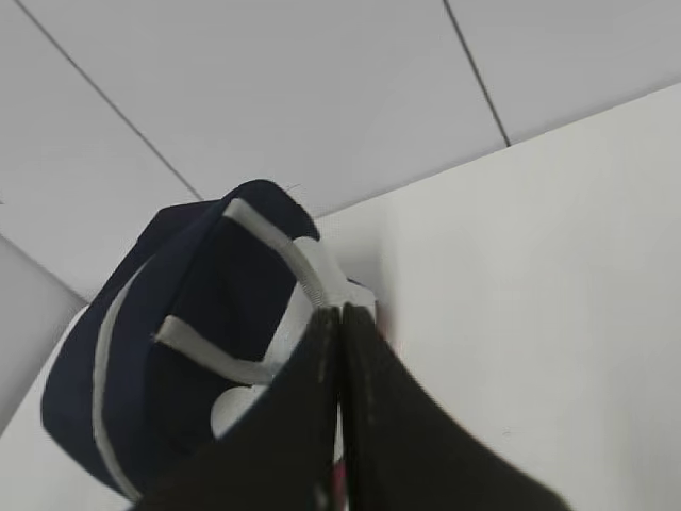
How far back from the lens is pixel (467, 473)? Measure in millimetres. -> Somewhere near 61mm.
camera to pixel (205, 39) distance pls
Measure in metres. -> 0.577m.
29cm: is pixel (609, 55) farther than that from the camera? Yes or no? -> yes
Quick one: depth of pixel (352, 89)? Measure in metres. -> The camera is 0.586m from pixel (352, 89).
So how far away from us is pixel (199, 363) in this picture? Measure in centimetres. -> 35.1cm.
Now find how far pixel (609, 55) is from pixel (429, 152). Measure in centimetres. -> 20.7cm or so.
